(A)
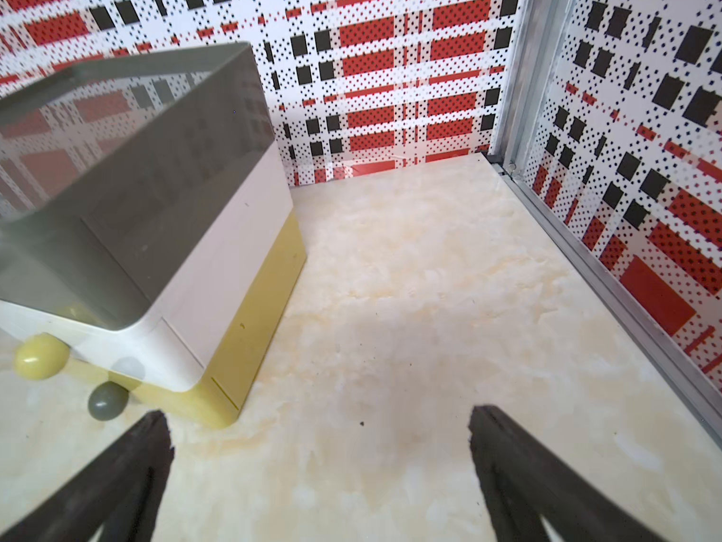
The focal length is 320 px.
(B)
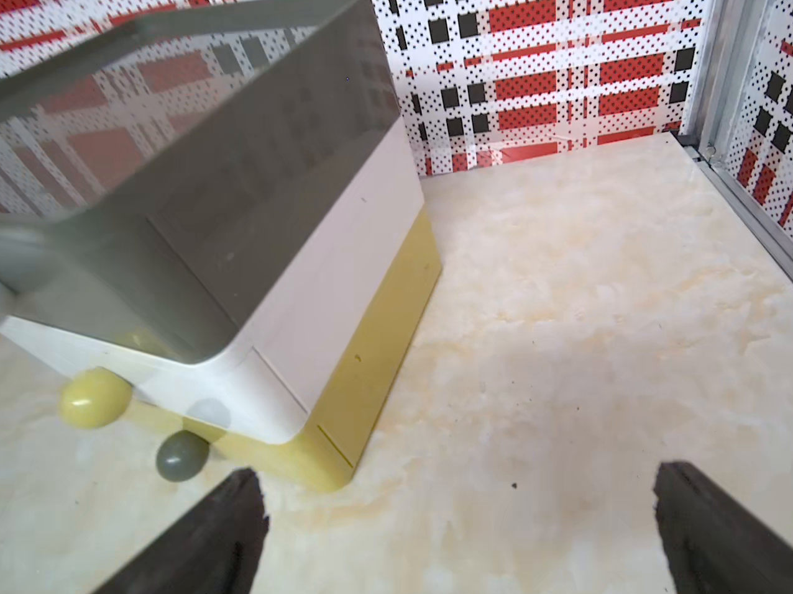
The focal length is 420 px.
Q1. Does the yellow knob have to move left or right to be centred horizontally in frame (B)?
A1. right

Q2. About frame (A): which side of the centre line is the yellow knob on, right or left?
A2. left

